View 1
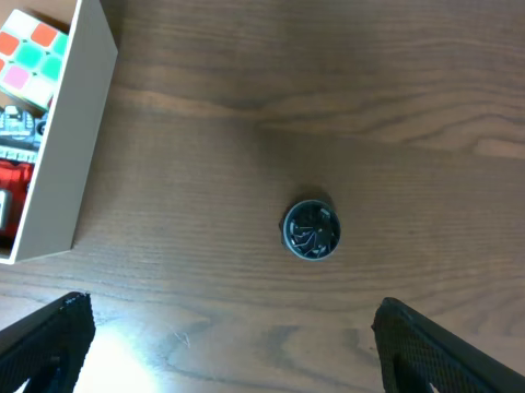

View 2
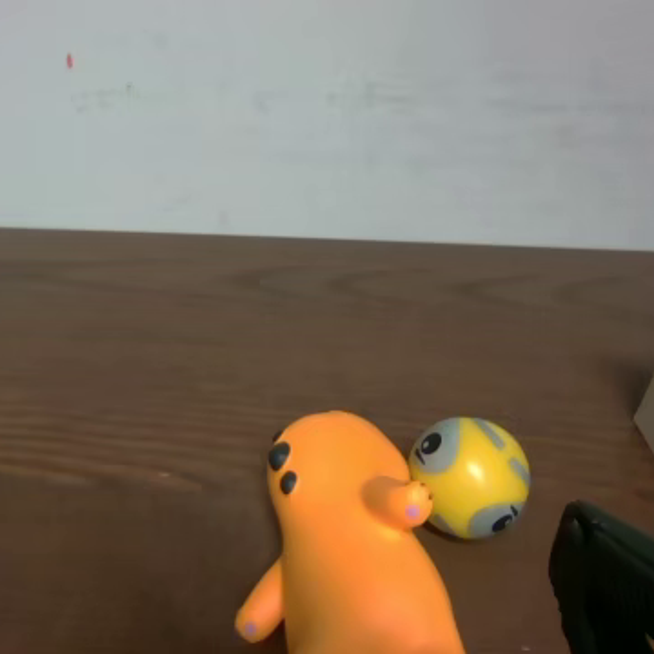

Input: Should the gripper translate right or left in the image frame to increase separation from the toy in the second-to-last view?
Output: right
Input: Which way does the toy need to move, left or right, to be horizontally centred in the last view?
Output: left
